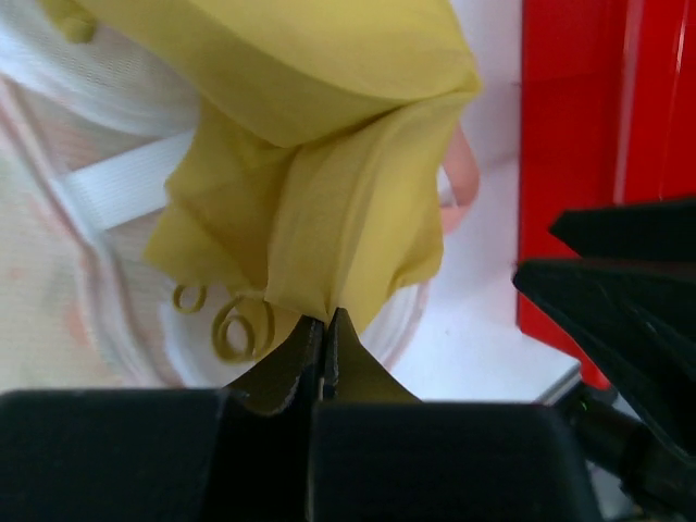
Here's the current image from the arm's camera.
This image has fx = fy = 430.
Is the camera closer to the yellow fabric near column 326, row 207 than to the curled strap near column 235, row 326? Yes
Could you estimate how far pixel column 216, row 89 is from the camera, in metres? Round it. I'd say 0.13 m.
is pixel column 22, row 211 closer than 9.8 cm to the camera No
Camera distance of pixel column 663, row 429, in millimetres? Depth: 134 mm.
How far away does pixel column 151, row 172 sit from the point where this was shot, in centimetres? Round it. Maybe 16 cm.
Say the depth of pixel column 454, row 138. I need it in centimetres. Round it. About 27 cm from the camera.
